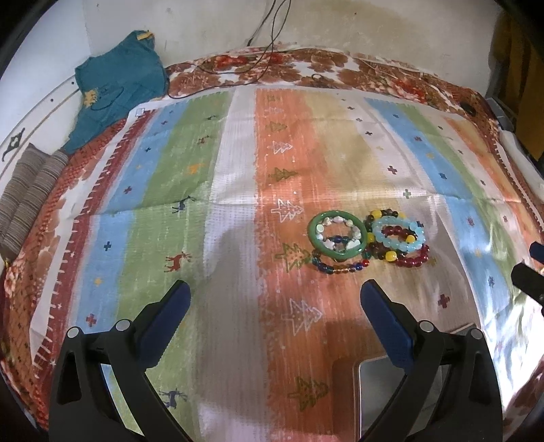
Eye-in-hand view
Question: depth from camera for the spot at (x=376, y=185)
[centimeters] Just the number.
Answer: 29.1

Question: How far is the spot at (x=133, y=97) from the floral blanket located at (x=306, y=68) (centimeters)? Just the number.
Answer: 59.4

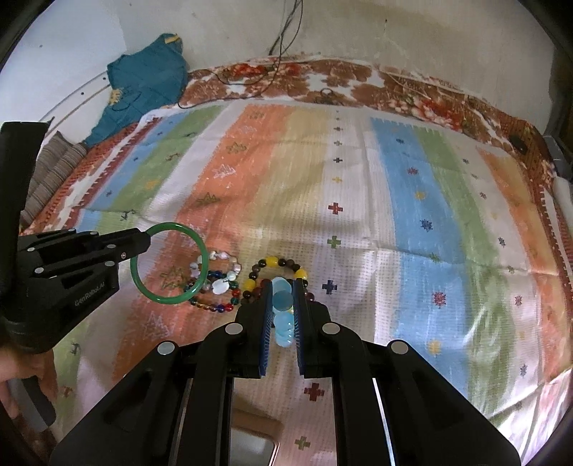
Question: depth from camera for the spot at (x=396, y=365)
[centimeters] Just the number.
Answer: 5.1

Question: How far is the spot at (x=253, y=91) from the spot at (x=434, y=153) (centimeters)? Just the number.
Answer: 53.8

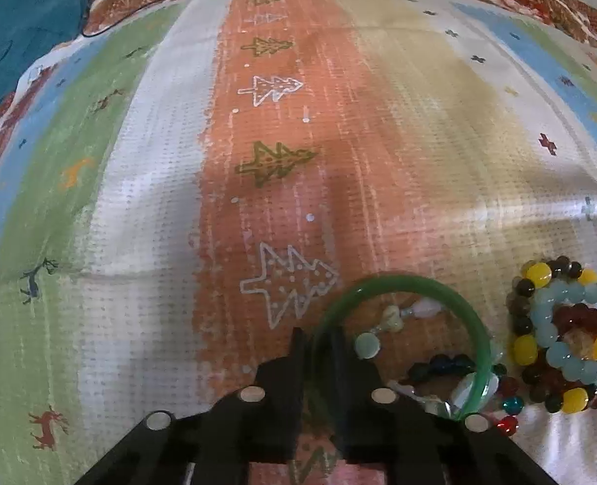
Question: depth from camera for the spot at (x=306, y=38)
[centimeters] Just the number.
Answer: 21.8

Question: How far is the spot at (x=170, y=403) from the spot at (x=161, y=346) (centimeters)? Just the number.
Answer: 2.4

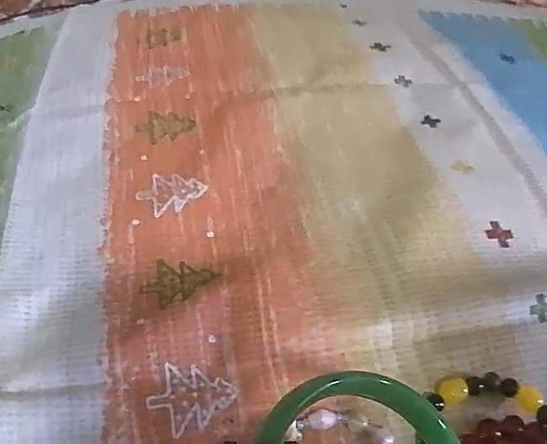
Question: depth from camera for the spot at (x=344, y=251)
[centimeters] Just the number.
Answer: 28.4

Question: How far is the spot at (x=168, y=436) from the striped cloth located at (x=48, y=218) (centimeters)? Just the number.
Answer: 15.9

